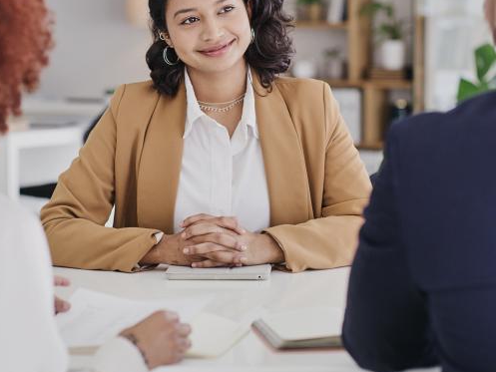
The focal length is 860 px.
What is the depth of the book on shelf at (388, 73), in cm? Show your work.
Opposite edges: (369, 73), (411, 74)
Real span ≈ 30.9 cm
Apparent span = √((411 - 369)² + (74 - 73)²) = 42 px
Depth = focal length × real span / apparent span = 860 × 30.9 / 42 = 632.7 cm
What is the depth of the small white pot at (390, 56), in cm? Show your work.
Opposite edges: (390, 39), (390, 70)
Real span ≈ 22.7 cm
Apparent span = 70 - 39 = 31 px
Depth = focal length × real span / apparent span = 860 × 22.7 / 31 = 629.7 cm
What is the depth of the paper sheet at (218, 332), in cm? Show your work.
Opposite edges: (191, 330), (249, 330)
Real span ≈ 9.4 cm
Apparent span = 249 - 191 = 58 px
Depth = focal length × real span / apparent span = 860 × 9.4 / 58 = 139.4 cm
